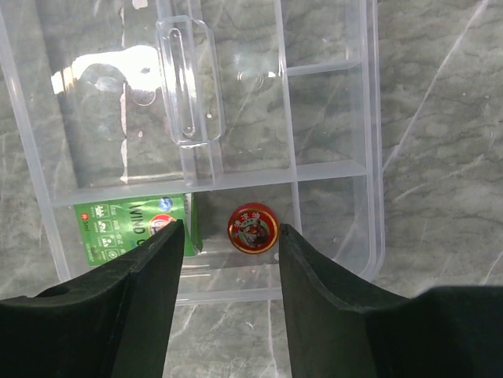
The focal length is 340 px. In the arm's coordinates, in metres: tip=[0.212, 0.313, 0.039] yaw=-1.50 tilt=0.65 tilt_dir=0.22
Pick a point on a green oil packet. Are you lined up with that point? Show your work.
Green oil packet: pixel (119, 222)
Going straight down, the gripper lands at: (236, 215)
Offset right in the picture ≈ -0.054 m
Offset up in the picture ≈ 0.000 m
Picture right, in the arm's axes = (cos(yaw), sin(yaw)) = (cos(-1.50), sin(-1.50)) = (0.071, -0.997)
Picture up, in the arm's axes = (-sin(yaw), cos(yaw)) = (0.997, 0.071)
Move = offset right · picture right + offset up · picture up = -0.054 · (0.071, -0.997) + 0.000 · (0.997, 0.071) = (-0.004, 0.054) m
New position = tip + move = (0.212, 0.313) + (-0.004, 0.054) = (0.208, 0.367) m
Length of the move = √((-0.004)² + 0.054²) = 0.054 m
Lined up (within 0.02 m)? 0.054 ≥ 0.02, so no
